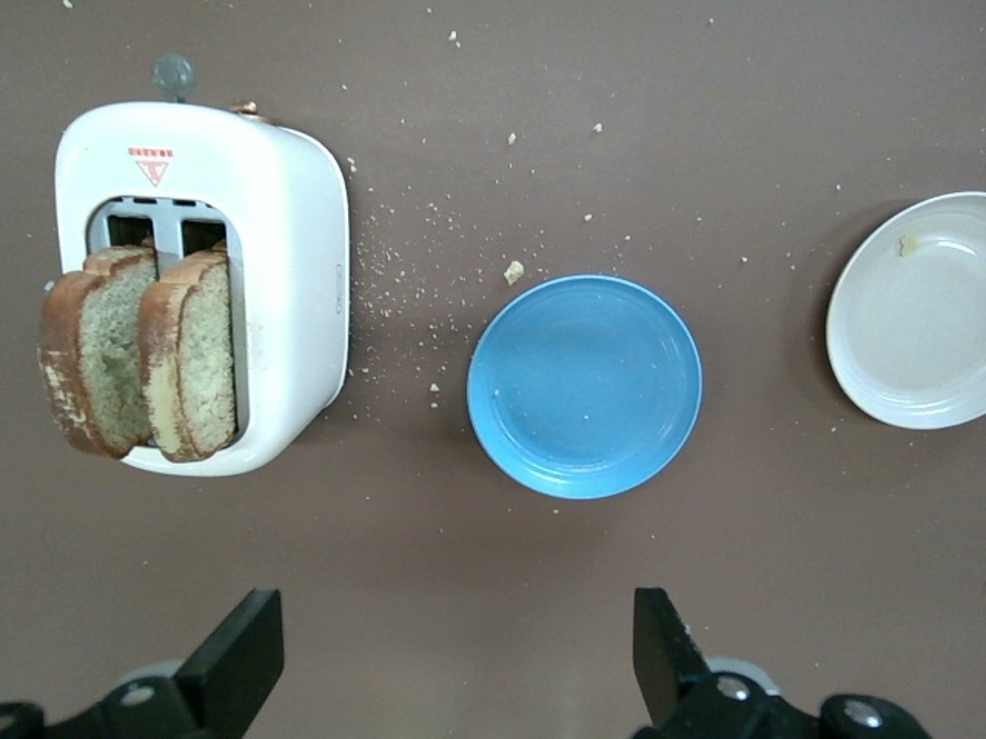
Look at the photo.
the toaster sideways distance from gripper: 16.1cm to the left.
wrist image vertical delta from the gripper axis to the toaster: 15.7cm up.
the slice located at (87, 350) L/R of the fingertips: Left.
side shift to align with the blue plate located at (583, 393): 8.4cm to the right.
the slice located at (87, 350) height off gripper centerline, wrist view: 6.4cm up.
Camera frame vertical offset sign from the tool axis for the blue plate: Up.
